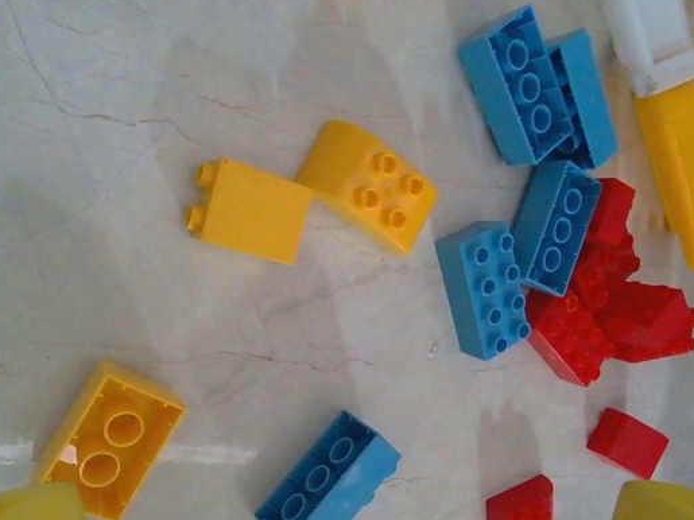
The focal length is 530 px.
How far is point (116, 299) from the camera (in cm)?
19.6
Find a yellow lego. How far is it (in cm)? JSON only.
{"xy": [353, 171], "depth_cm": 21.2}
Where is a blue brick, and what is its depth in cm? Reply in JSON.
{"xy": [311, 508], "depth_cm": 22.3}
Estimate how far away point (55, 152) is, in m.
0.18
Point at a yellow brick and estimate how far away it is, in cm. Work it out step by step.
Pixel: (251, 213)
Edge pixels: (204, 196), (303, 225)
Size in pixels = √((303 - 204)² + (225 - 196)²) = 103 px
True size ≈ 4.0 cm
Distance from the camera = focal length · true size / size in pixels = 530 · 4.0 / 103 = 20.6 cm
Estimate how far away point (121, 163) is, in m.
0.19
